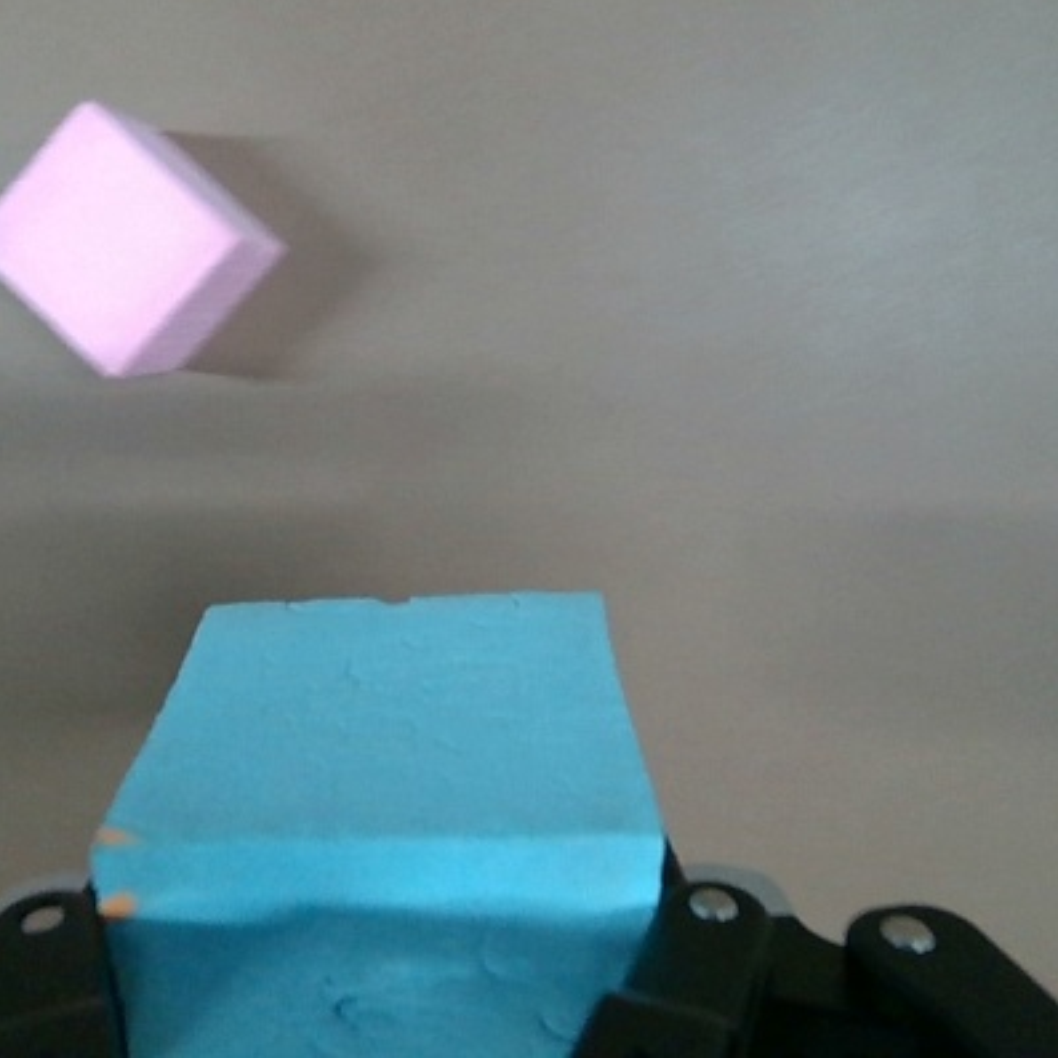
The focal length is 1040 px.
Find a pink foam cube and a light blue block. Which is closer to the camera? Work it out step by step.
Pink foam cube: at (121, 243), depth ≈ 30.7 cm
Light blue block: at (379, 843), depth ≈ 10.7 cm
Comparison: 10.7 < 30.7
Closer: light blue block
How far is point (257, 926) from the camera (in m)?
0.109
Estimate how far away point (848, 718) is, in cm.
36.8
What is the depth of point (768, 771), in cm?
37.2
